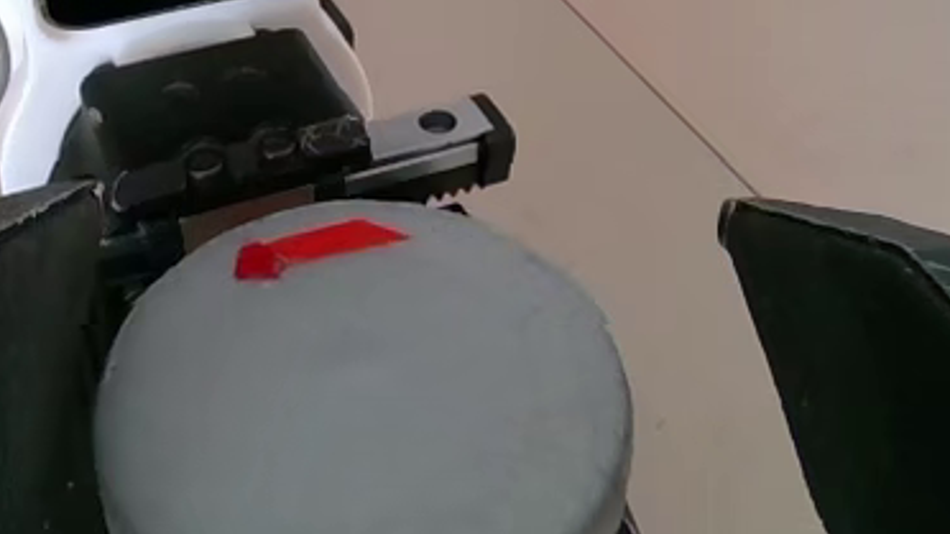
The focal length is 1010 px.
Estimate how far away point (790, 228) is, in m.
0.091
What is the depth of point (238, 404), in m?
0.083
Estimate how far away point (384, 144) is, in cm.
14.0
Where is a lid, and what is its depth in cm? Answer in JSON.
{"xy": [361, 389], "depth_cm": 8.3}
